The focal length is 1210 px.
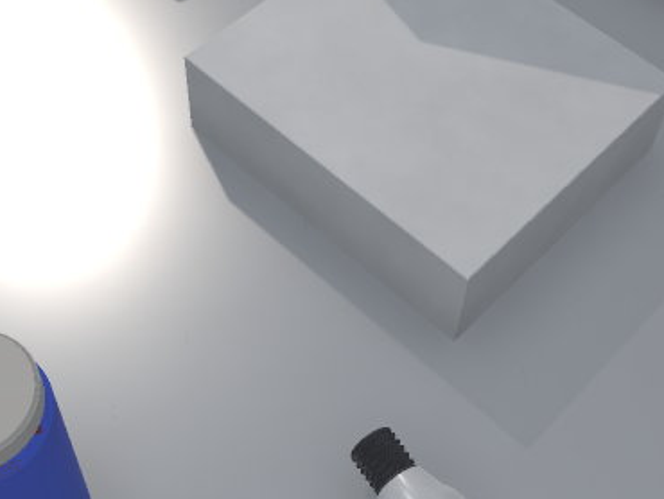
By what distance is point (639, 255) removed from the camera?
713mm

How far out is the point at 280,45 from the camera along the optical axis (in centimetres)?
70.6

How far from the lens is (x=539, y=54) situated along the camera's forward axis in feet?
2.324

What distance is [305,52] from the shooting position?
0.704 meters

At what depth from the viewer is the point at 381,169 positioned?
65.9 cm

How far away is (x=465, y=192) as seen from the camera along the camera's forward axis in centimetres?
65.2

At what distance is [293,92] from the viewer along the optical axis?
68.7 cm

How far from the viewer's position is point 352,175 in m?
0.656
